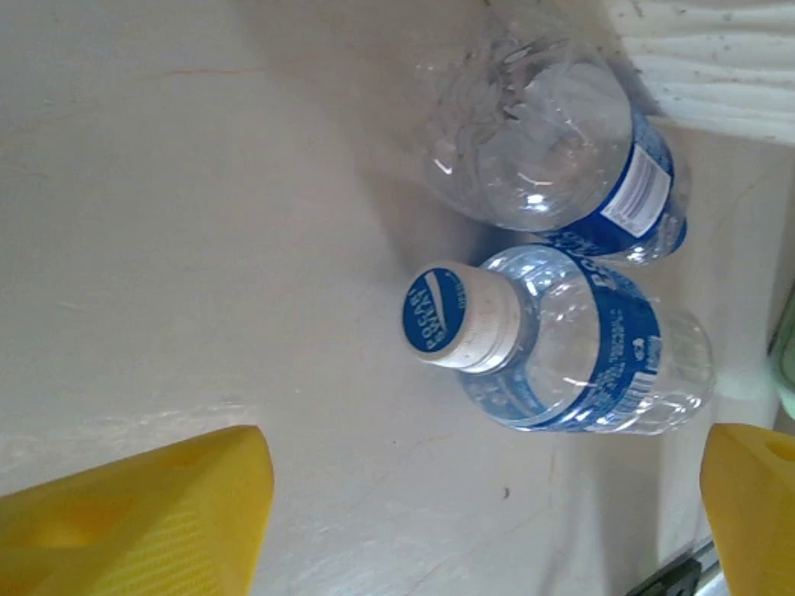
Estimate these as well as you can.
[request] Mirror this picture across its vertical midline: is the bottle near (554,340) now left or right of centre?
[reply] left
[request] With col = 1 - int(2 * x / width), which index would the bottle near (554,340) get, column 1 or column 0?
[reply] column 0
